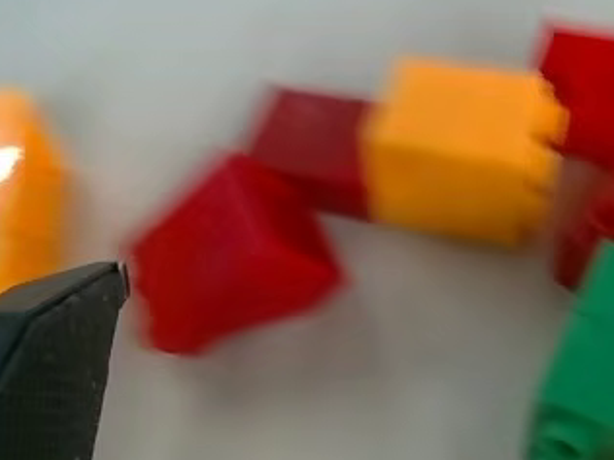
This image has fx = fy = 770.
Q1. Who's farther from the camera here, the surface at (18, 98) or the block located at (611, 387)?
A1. the surface at (18, 98)

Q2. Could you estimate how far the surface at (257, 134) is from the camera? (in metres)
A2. It's 0.189 metres away.

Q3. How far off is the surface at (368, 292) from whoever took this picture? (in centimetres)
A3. Maybe 17.9 centimetres.

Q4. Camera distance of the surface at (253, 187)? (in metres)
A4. The camera is 0.167 metres from the surface at (253, 187).

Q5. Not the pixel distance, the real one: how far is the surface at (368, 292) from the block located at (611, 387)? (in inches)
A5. Around 2.7 inches, point to point.

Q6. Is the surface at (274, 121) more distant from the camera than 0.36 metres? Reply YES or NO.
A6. NO.

